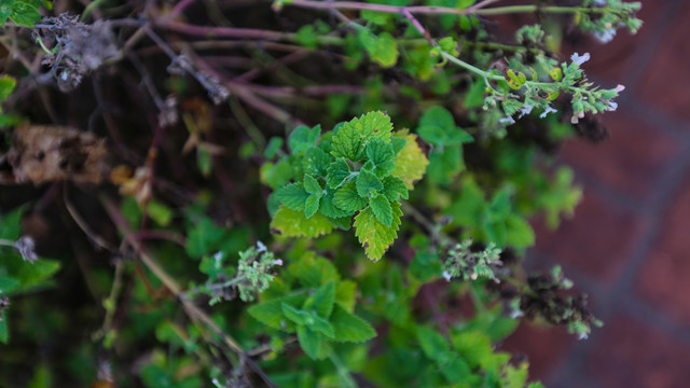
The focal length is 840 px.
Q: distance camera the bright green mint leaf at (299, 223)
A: about 451 mm
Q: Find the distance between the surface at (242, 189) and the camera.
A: about 654 mm
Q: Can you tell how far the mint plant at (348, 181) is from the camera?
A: about 428 mm
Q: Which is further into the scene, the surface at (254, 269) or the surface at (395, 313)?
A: the surface at (395, 313)
